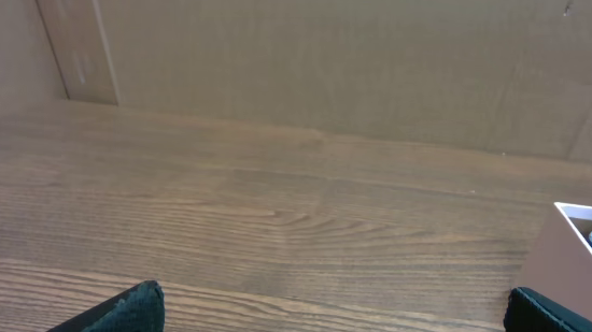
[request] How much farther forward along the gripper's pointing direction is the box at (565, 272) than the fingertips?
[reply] Roughly 13.2 cm.
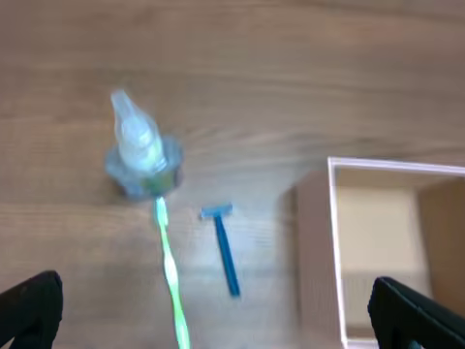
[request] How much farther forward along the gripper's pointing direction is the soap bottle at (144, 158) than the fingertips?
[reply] Roughly 21.0 cm.
